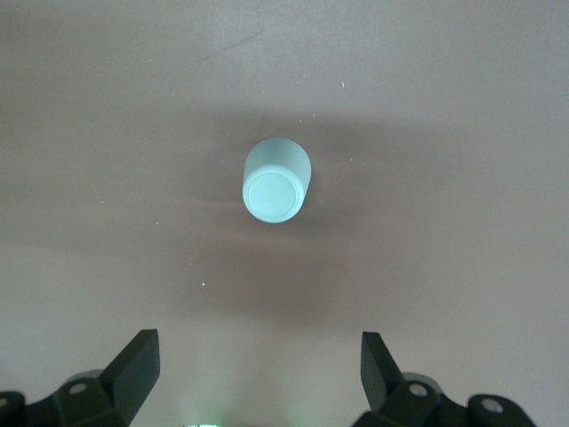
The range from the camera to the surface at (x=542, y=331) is 0.46 m.
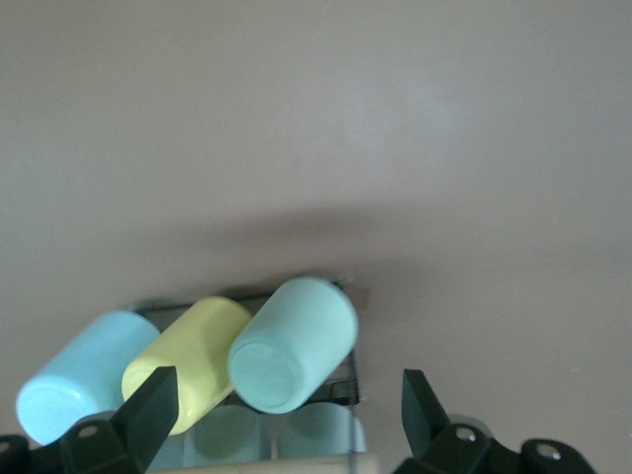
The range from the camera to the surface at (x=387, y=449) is 0.42 m.
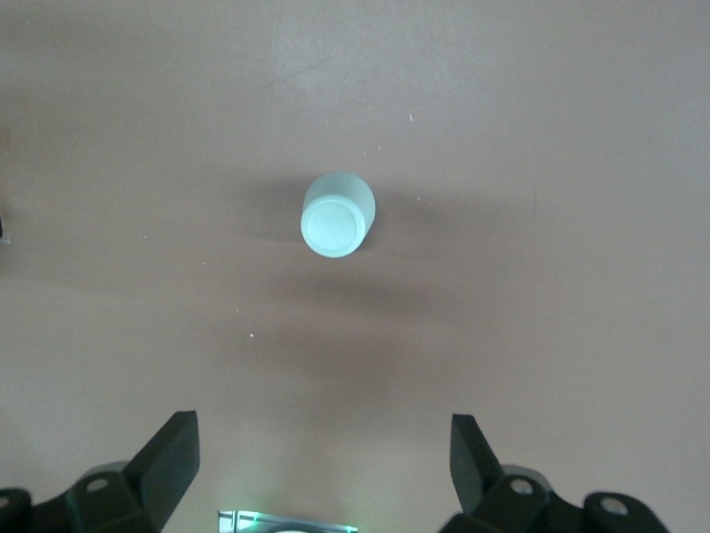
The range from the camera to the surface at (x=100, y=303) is 0.50 m.
